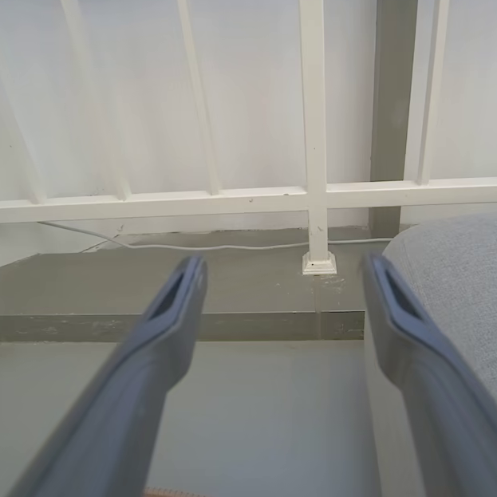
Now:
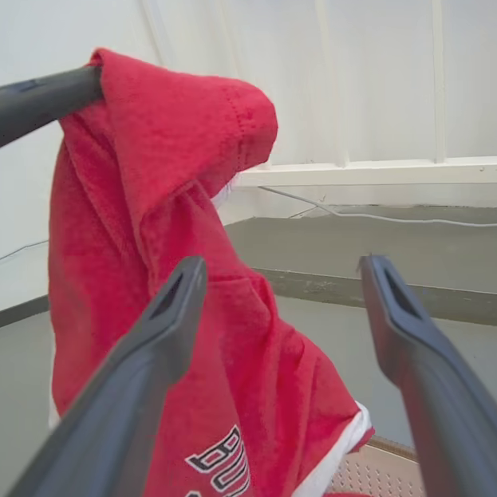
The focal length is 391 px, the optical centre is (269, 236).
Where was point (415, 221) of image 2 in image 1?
[206, 248]
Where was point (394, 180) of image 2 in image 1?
[176, 211]
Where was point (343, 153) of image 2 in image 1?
[123, 185]
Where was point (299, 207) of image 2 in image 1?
[92, 240]
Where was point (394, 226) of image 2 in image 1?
[187, 254]
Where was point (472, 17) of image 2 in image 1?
[240, 59]
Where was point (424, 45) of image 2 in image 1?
[200, 81]
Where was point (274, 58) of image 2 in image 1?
[50, 81]
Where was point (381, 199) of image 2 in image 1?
[179, 227]
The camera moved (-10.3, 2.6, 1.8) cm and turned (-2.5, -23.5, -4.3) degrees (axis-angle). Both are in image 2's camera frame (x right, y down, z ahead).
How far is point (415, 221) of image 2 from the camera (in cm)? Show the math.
In image 1: (206, 248)
Lens distortion: small
Corrected for the turn = (206, 248) rotated by (2.5, 23.5, 4.3) degrees = (369, 232)
Parallax in x = 369 − 415 = -46 px
Pixels from centre = 369 − 269 = 100 px
Depth = (focal length × move right − pixels from centre × move ahead) ÷ parallax = (391 × (-10.3) − 100 × 1.8) ÷ (-46) = (-4027.3 − 180) ÷ (-46) = -4207.3 ÷ (-46) = 91.5 cm
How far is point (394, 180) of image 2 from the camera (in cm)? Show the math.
In image 1: (176, 211)
Lens distortion: small
Corrected for the turn = (176, 211) rotated by (2.5, 23.5, 4.3) degrees = (341, 193)
Parallax in x = 341 − 394 = -53 px
Pixels from centre = 341 − 269 = 72 px
Depth = (focal length × move right − pixels from centre × move ahead) ÷ parallax = (391 × (-10.3) − 72 × 1.8) ÷ (-53) = (-4027.3 − 129.6) ÷ (-53) = -4156.9 ÷ (-53) = 78.4 cm
